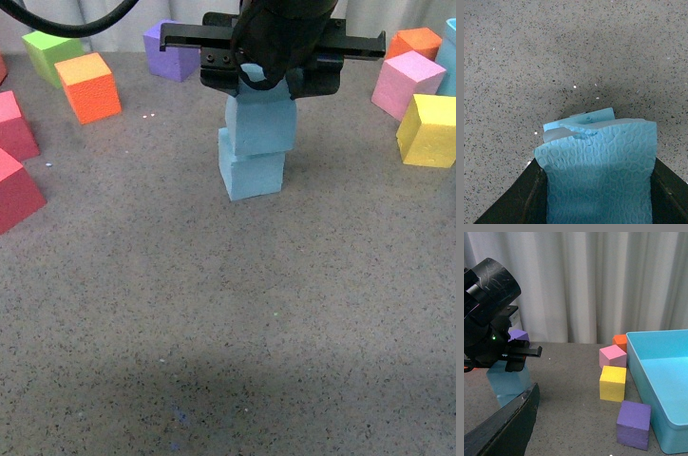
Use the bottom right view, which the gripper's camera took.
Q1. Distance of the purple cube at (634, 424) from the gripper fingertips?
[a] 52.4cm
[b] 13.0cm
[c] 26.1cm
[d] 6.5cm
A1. [c] 26.1cm

